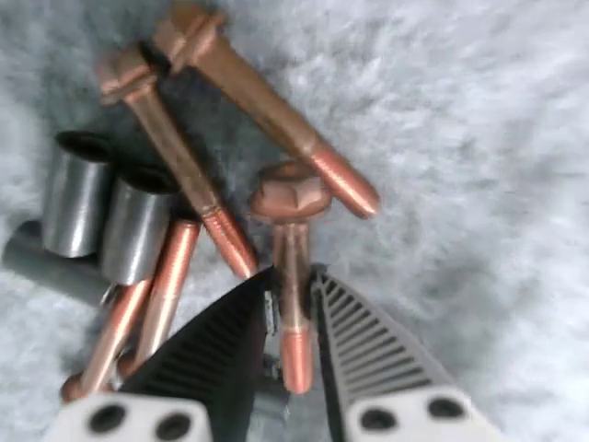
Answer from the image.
**Question:** Checking: how far is the surface at (310, 284) from my camera right now in cm? A rough figure will do.
**Answer:** Approximately 12 cm.

**Question:** Tell me the distance from the camera to the surface at (123, 122). Answer in cm. A rough figure will do.
**Answer:** Its depth is about 12 cm.

**Question:** Checking: how far is the surface at (479, 157) from my camera right now in cm? A rough figure will do.
**Answer:** About 12 cm.

**Question:** Can you tell me which is farther away, the surface at (466, 236) or the surface at (491, 38)?
**Answer:** The more distant is the surface at (466, 236).

**Question:** I'd like the distance from the camera to the copper hex-head bolt at pixel (287, 197). Answer in cm. A rough figure will do.
**Answer:** Estimated at 11 cm.

**Question:** In three-dimensional space, how far apart are the copper hex-head bolt at pixel (287, 197) and the surface at (123, 122) in cm? A rough figure will do.
**Answer:** ~5 cm

**Question:** Camera-to-surface at (70, 49) range in cm? A rough figure will do.
**Answer:** Approximately 11 cm.

**Question:** Is the surface at (301, 240) less than 6 cm out from the lens?
**Answer:** nope

